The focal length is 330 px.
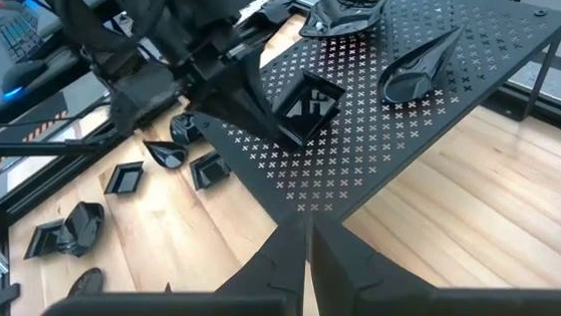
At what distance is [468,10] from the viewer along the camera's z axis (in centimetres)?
34.3

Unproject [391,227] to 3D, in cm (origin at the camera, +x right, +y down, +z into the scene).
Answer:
(12.8, 8.0, 37.3)

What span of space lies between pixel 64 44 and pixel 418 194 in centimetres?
93.1

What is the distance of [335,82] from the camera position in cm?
34.5

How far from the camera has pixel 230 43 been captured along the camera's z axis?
259 millimetres

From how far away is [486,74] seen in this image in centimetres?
28.6

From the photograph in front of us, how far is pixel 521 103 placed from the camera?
1.297ft

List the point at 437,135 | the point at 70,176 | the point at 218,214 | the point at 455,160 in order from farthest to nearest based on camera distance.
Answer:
1. the point at 70,176
2. the point at 218,214
3. the point at 455,160
4. the point at 437,135

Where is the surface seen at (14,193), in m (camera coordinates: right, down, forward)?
(-0.532, 0.070, 0.637)

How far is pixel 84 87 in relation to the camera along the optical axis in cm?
84.4

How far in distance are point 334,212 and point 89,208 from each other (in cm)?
45.5

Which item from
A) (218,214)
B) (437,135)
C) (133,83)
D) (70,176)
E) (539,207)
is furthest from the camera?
(70,176)

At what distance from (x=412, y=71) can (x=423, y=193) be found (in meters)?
0.153

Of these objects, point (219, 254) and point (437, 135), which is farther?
point (219, 254)

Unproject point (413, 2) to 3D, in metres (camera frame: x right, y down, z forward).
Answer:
(0.154, -0.179, 0.381)

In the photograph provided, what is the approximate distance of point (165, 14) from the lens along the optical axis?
23.8 cm

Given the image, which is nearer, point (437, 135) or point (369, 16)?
point (437, 135)

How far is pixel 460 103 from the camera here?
10.94 inches

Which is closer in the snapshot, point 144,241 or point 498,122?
point 498,122

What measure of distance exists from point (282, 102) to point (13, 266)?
559mm

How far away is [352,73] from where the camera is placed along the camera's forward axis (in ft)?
1.130

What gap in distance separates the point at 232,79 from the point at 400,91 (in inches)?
6.12

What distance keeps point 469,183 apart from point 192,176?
0.380 metres
